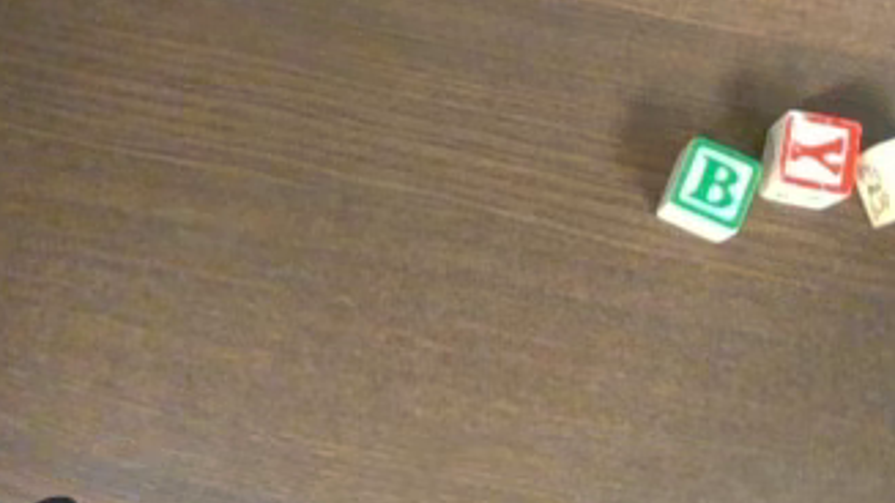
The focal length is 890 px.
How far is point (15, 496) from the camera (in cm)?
35.9
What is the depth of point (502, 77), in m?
0.388
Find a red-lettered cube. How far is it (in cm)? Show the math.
Position in the image: (811, 143)
Opposite edges: (764, 153), (856, 168)
Size in the image = √((856 − 764)² + (168 − 153)²) = 93 px
Actual size ≈ 3.6 cm
Depth = focal length × actual size ÷ size in the image = 890 × 3.6 ÷ 93 = 34.5 cm
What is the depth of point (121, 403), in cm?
36.5
